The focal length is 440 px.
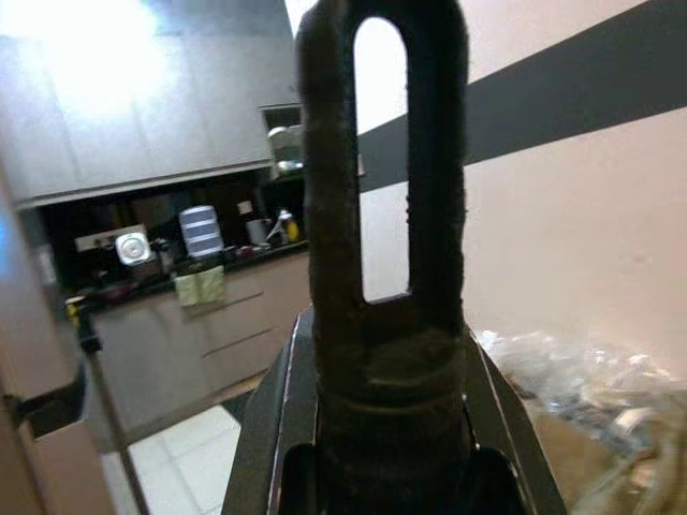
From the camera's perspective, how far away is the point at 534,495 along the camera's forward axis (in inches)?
2.49

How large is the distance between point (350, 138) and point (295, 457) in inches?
1.87

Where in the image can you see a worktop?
[181,273]

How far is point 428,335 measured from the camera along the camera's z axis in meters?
0.065

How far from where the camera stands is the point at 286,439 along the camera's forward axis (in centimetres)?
6.5

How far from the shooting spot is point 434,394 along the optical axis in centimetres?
6.2

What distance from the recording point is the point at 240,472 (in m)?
0.064

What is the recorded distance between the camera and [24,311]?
503 mm

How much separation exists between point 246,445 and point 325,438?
1.4cm

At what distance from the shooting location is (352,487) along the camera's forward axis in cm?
6.5

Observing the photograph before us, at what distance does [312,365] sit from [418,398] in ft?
0.073

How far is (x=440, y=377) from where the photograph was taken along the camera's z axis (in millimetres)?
62

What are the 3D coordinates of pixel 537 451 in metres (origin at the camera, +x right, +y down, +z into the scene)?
(0.029, 0.030, 0.067)

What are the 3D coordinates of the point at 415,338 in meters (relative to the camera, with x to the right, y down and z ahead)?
(0.010, 0.012, 0.065)

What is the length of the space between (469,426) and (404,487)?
0.014 m
